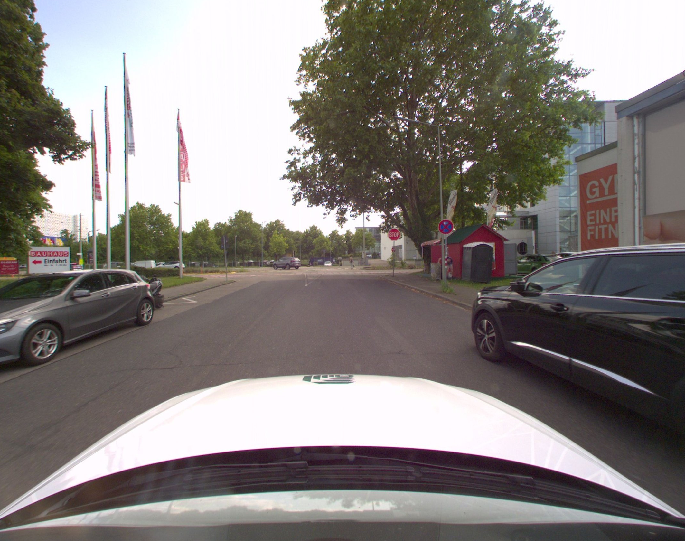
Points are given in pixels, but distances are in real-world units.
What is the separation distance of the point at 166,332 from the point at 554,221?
65.4 m

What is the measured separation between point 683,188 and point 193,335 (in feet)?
50.6

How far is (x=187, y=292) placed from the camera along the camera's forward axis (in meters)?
14.3

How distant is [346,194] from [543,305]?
66.0 ft

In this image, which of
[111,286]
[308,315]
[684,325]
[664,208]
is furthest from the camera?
[664,208]

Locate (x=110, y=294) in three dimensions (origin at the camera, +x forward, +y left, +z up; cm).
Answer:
(606, 471, -48)

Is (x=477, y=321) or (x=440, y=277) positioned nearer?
(x=477, y=321)

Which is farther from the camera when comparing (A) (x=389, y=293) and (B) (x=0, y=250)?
(B) (x=0, y=250)

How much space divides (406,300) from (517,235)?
6113 centimetres

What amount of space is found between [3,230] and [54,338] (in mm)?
19869

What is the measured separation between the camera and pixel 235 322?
726 cm

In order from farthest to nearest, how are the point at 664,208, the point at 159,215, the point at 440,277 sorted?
the point at 159,215
the point at 440,277
the point at 664,208

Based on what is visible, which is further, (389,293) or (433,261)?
(433,261)

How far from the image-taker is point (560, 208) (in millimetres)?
55733

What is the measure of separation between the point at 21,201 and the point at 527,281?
19.8m

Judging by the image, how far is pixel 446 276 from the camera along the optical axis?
1848 cm

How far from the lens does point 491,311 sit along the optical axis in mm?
4612

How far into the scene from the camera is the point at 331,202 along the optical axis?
25.7 m

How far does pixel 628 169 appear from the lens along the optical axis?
488 inches

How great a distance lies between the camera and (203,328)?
6678 millimetres

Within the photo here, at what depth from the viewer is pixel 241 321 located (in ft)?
24.5

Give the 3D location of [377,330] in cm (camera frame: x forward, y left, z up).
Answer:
(658, -69, -122)

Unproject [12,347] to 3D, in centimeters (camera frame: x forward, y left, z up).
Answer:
(424, 473, -109)
